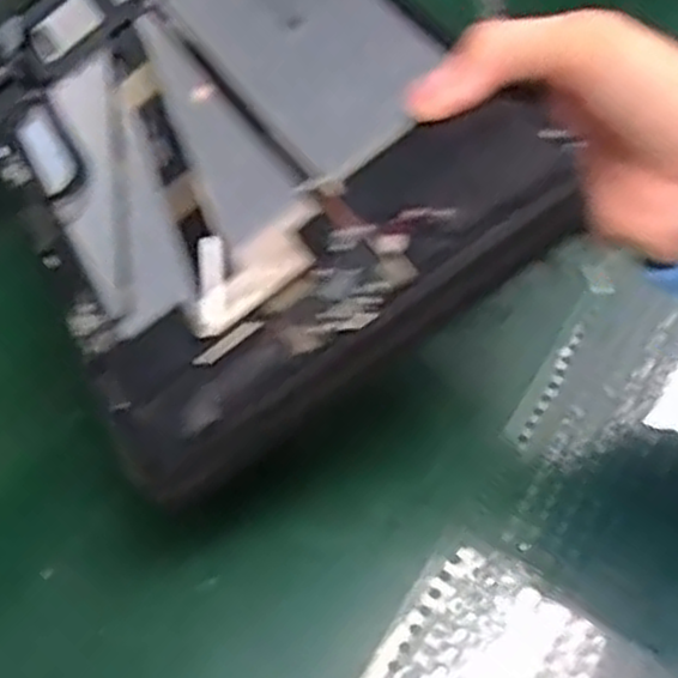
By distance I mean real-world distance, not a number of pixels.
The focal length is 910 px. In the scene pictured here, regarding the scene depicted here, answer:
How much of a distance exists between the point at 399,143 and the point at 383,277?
46mm

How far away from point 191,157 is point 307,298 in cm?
8.0

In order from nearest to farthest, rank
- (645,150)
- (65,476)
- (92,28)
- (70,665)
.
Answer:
(645,150) → (70,665) → (65,476) → (92,28)

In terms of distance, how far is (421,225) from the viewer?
25.9cm

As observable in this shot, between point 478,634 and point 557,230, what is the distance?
0.420 feet

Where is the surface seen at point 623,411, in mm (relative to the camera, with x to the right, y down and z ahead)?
(104, 27, 355)

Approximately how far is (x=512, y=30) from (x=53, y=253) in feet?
0.546

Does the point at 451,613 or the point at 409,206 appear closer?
the point at 409,206

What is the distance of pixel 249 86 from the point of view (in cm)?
31.4

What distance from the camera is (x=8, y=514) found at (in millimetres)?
309

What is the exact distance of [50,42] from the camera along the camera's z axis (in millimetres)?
371

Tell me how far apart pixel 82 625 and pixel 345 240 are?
154 millimetres

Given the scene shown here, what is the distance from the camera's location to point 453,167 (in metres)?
0.265

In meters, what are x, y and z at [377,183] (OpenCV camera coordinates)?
(0.011, -0.046, 0.273)

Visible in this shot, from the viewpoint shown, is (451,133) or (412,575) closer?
(451,133)

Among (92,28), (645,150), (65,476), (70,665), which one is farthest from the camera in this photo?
(92,28)

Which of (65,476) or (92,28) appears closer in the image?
(65,476)

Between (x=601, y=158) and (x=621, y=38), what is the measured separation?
3.3cm

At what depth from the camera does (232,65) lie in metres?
0.319

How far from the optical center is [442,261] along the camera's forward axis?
0.836ft

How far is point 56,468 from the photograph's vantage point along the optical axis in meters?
0.318

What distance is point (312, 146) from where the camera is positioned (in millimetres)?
288

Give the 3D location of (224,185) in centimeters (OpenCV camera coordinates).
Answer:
(-3.7, -5.0, 29.4)
